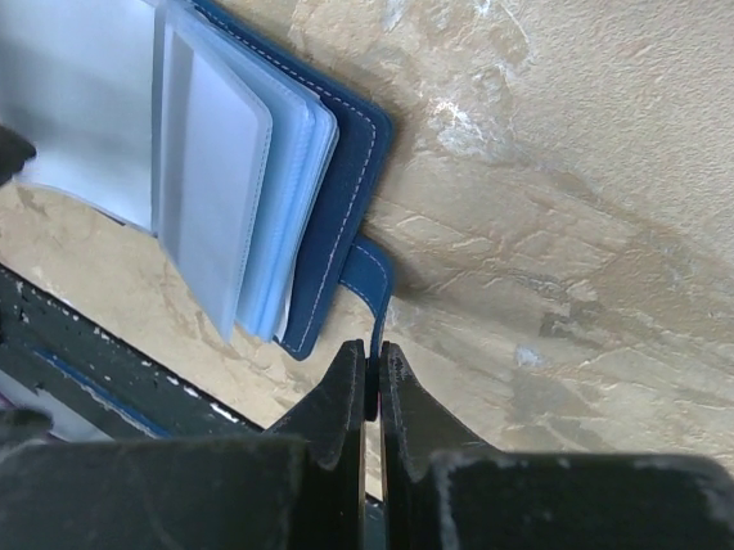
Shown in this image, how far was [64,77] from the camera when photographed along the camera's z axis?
0.162 m

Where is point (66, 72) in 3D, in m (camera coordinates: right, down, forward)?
(-0.094, -0.063, 0.161)

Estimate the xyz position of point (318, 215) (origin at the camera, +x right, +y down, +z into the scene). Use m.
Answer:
(-0.014, -0.017, 0.148)

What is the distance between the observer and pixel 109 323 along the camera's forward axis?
290mm

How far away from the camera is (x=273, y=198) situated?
139mm

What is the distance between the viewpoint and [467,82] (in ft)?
0.413

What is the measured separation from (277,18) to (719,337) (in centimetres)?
14.5

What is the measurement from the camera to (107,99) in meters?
0.161

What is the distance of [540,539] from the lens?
0.096ft

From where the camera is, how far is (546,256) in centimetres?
13.7

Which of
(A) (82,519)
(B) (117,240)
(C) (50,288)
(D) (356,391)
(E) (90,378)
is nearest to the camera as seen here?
(A) (82,519)

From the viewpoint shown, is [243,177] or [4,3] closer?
[243,177]

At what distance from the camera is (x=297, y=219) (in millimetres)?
144

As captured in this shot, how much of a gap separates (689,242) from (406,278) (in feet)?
0.263

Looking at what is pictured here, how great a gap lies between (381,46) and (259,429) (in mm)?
203

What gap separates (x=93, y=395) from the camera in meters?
0.337

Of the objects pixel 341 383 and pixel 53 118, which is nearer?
pixel 341 383

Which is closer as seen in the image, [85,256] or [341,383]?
[341,383]

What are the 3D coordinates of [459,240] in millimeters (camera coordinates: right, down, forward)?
(27, -10, 149)

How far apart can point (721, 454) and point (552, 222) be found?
0.276ft

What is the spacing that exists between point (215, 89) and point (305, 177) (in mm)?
33

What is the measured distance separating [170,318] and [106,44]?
0.137m

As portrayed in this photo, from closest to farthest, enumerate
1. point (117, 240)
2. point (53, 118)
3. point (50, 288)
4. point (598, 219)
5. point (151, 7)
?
point (598, 219) → point (151, 7) → point (53, 118) → point (117, 240) → point (50, 288)
